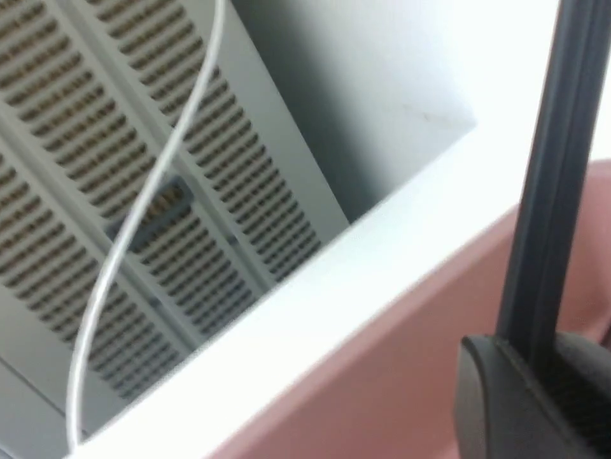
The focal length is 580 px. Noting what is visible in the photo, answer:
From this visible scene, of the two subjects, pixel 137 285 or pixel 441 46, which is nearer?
pixel 441 46

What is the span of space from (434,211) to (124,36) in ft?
1.46

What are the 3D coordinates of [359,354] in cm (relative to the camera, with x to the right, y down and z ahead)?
(2.8, 6.4, 29.5)

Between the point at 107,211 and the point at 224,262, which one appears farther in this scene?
the point at 224,262

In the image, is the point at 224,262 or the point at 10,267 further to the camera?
the point at 224,262

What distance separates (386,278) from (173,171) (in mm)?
427

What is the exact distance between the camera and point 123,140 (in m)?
0.74

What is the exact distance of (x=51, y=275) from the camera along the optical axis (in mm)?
745

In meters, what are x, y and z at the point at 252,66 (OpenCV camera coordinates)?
(-0.074, -0.230, 0.820)

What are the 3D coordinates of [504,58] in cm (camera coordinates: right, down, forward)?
(17.4, -14.9, 51.4)

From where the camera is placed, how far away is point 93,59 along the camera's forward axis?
27.51 inches

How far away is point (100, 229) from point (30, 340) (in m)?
0.17

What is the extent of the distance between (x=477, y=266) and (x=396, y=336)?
0.191 ft

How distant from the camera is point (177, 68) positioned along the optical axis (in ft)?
2.48

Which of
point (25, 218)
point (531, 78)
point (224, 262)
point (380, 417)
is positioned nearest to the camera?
point (380, 417)

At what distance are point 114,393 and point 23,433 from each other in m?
0.13

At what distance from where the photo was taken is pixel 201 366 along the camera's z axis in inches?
20.20

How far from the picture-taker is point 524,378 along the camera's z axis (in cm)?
9.2

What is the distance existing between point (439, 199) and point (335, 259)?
10.9cm

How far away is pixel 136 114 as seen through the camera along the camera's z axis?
29.30 inches

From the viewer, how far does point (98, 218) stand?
29.75 inches

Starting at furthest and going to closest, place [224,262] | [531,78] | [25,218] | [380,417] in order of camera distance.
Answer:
1. [224,262]
2. [25,218]
3. [531,78]
4. [380,417]

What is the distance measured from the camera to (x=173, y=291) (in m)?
0.85
